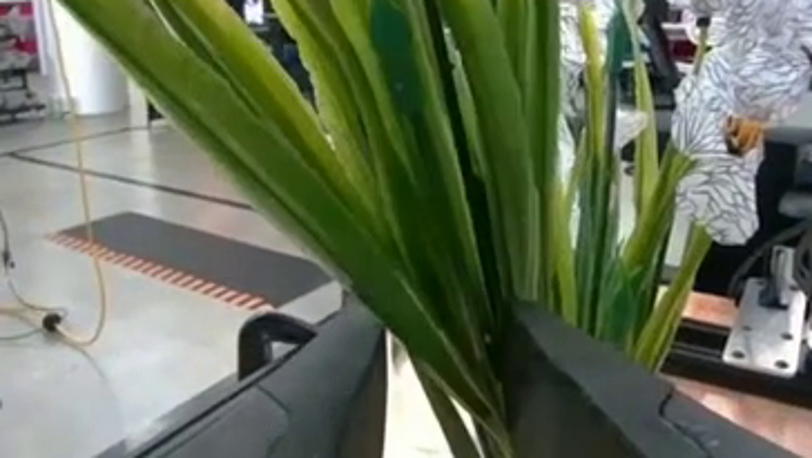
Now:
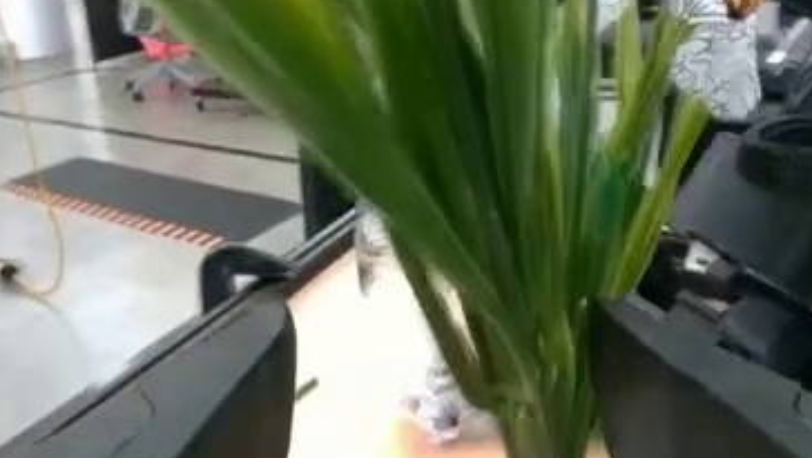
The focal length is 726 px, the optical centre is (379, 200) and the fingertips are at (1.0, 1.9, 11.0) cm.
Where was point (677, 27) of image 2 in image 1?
[680, 162]
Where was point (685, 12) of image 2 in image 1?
[687, 149]
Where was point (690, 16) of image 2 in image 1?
[691, 153]
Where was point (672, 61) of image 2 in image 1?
[676, 190]
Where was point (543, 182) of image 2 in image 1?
[552, 291]
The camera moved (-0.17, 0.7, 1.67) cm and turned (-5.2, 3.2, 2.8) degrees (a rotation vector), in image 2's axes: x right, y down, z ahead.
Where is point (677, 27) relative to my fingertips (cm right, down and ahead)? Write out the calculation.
Match in image 1: (680, 162)
Lens distortion: small
Without the rotation = (680, 162) rotated by (5.2, -3.2, -2.8) degrees = (632, 83)
Parallax in y = 83 - 27 = 56 px
Pixels from centre = 83 - 200 = -117 px
Depth = (focal length · move down - pixels from centre · move ahead) / parallax = (726 · 0.7 - (-117) · 1.67) / 56 = (508.2 - (-195.39)) / 56 = 703.59 / 56 = 12.6 cm
Right of the camera = (x - centre x) · depth / focal length = (677 - 379) · 12.6 / 726 = 5.2 cm
Down from the camera = (y - centre y) · depth / focal length = (27 - 200) · 12.6 / 726 = -3.0 cm
From the fingertips = (right, down, depth) - fingertips = (5.2, -3.0, 12.6) - (1.0, 1.9, 11.0) = (4.2, -4.9, 1.6) cm
Would the fingertips close on that exact spot? no
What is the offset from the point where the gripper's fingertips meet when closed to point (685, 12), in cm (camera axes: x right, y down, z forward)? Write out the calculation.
Match in image 1: (687, 149)
Lens distortion: small
Without the rotation = (687, 149) rotated by (5.2, -3.2, -2.8) degrees = (639, 70)
Parallax in y = 70 - 12 = 58 px
Pixels from centre = 70 - 200 = -130 px
Depth = (focal length · move down - pixels from centre · move ahead) / parallax = (726 · 0.7 - (-130) · 1.67) / 58 = (508.2 - (-217.1)) / 58 = 725.3 / 58 = 12.5 cm
Right of the camera = (x - centre x) · depth / focal length = (685 - 379) · 12.5 / 726 = 5.3 cm
Down from the camera = (y - centre y) · depth / focal length = (12 - 200) · 12.5 / 726 = -3.2 cm
From the fingertips = (right, down, depth) - fingertips = (5.3, -3.2, 12.5) - (1.0, 1.9, 11.0) = (4.3, -5.1, 1.5) cm
Would the fingertips close on that exact spot? no
